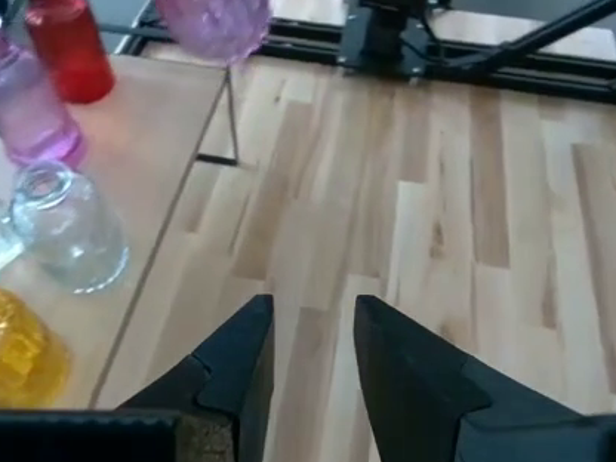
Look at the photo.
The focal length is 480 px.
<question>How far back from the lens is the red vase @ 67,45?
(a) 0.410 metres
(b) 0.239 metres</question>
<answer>a</answer>
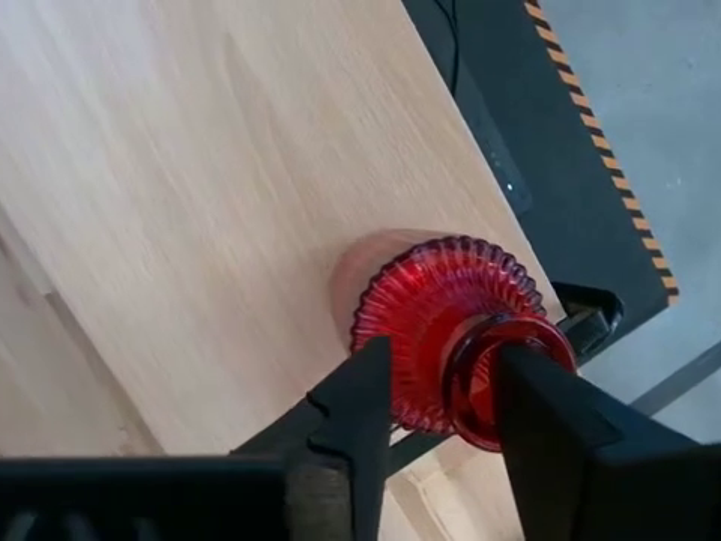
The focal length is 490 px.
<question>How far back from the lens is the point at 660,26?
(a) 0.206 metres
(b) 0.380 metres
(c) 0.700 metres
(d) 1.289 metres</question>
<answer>d</answer>
